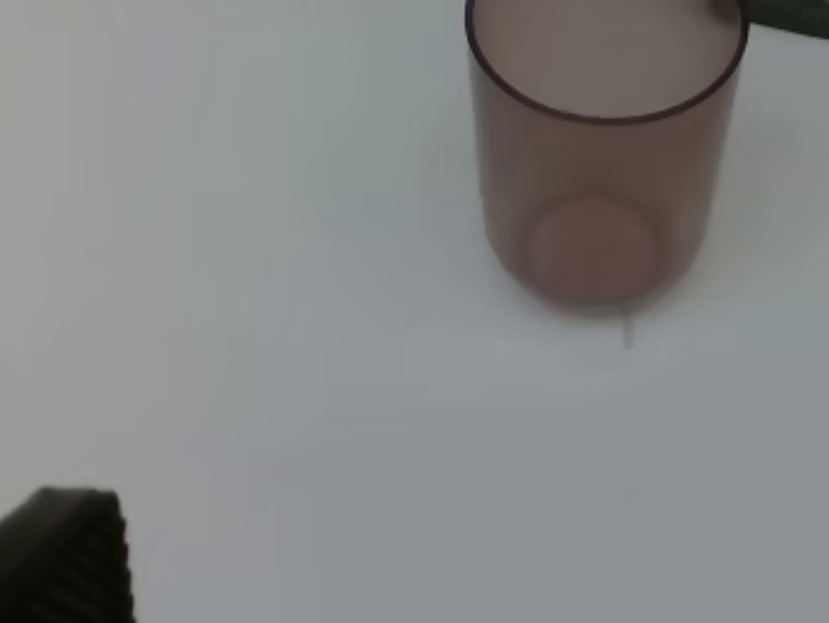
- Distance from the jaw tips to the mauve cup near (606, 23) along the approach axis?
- Approximately 10.6 inches.
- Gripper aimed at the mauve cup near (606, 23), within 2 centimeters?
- No
